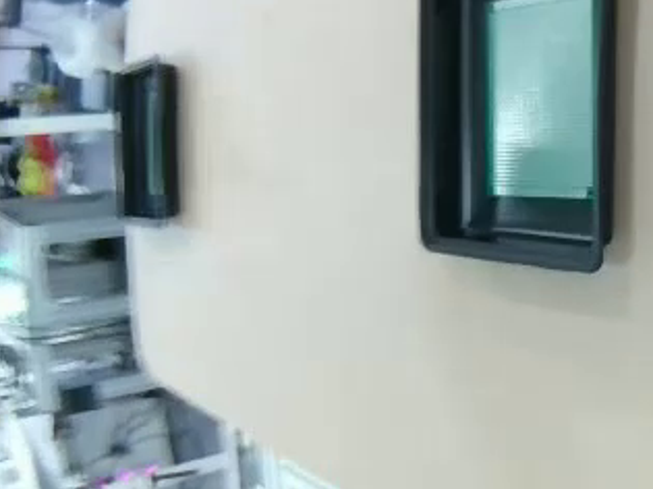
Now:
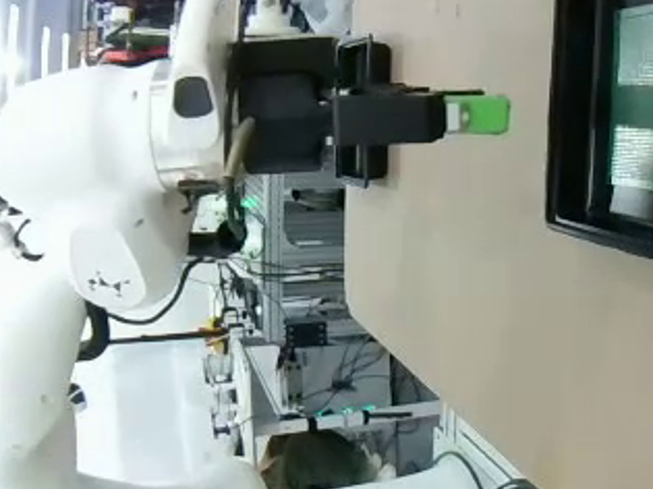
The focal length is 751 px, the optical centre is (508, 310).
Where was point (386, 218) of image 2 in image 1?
[192, 260]
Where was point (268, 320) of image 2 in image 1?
[40, 387]
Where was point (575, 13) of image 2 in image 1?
[441, 7]
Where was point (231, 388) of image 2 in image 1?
[11, 465]
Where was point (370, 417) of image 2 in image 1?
[157, 480]
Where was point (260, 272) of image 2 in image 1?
[27, 337]
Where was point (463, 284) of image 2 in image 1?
[299, 326]
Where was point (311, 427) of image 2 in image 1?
out of view
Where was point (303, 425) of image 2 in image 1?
out of view
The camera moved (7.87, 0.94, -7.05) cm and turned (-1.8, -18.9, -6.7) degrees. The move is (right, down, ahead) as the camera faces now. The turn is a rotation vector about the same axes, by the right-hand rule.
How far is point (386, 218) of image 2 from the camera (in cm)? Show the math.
In image 1: (192, 260)
Lens distortion: too large to triangulate
Depth ≈ 91.3 cm
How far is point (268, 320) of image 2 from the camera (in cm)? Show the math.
In image 1: (40, 387)
Lens distortion: too large to triangulate
Depth ≈ 268.1 cm
